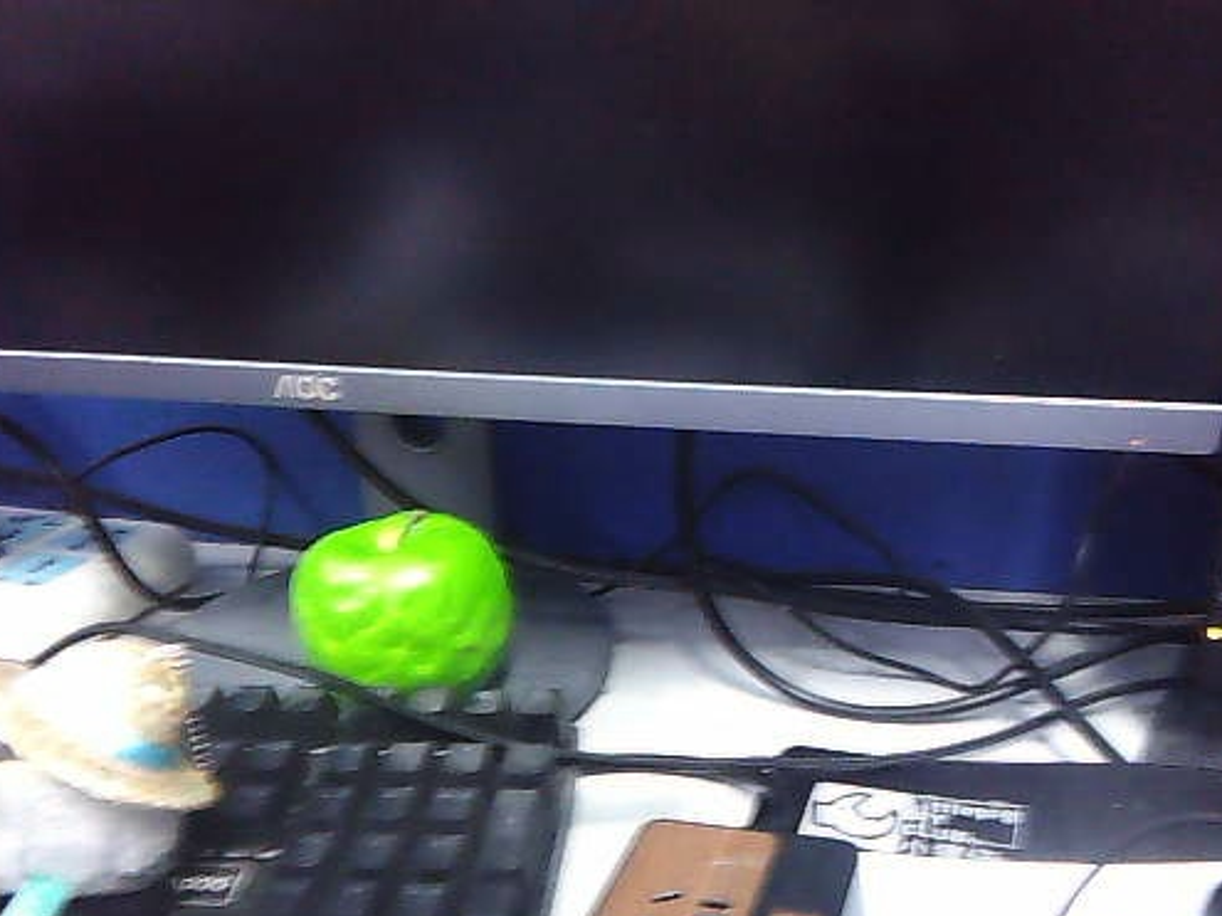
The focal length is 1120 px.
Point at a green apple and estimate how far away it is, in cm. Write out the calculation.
Pixel: (403, 593)
Opposite edges: (290, 601), (512, 601)
Apparent size = 512 - 290 = 222 px
True size ≈ 8.0 cm
Distance from the camera = focal length * true size / apparent size = 1120 * 8.0 / 222 = 40.4 cm
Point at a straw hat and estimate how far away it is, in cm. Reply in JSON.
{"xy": [97, 714], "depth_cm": 29.6}
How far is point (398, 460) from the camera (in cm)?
50.9
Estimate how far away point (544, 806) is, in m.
0.343
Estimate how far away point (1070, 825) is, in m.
0.385
